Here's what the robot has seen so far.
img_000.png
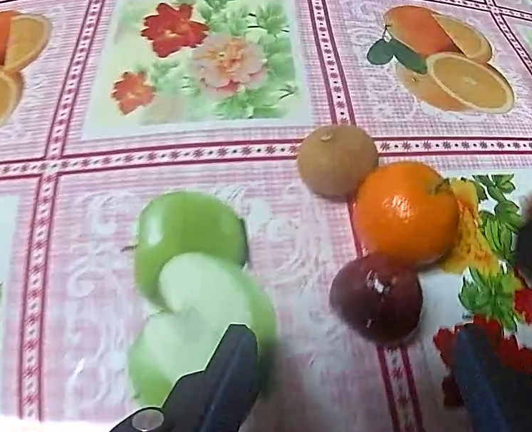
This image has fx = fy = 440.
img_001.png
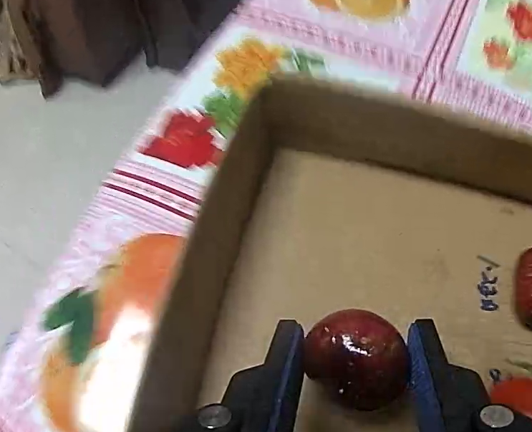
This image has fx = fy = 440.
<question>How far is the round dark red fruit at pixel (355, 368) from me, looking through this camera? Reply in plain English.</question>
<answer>Somewhere near 4.1 inches.</answer>
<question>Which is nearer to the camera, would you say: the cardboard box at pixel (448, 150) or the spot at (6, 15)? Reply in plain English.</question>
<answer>The closer one is the cardboard box at pixel (448, 150).</answer>
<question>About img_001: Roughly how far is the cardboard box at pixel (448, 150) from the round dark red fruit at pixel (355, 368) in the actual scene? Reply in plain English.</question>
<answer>Somewhere around 3.9 inches.</answer>
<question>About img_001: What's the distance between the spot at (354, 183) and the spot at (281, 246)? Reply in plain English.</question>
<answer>The distance is about 1.6 inches.</answer>
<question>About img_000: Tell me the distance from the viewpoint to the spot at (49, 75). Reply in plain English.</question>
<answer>About 7.4 inches.</answer>
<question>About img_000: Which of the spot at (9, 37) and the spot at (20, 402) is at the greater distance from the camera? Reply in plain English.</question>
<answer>The spot at (9, 37) is further.</answer>
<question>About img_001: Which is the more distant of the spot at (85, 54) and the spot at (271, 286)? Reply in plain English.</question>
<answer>That would be the spot at (85, 54).</answer>
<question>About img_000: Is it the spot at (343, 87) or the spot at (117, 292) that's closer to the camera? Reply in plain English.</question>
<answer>The spot at (117, 292) is closest.</answer>
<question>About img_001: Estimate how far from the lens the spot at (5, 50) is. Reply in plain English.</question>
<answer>Roughly 49.7 inches.</answer>
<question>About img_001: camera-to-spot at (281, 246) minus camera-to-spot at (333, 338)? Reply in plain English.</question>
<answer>Around 2.3 inches deeper.</answer>
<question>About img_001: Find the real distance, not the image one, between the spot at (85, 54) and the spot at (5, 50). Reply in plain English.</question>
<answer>Around 15.7 inches.</answer>
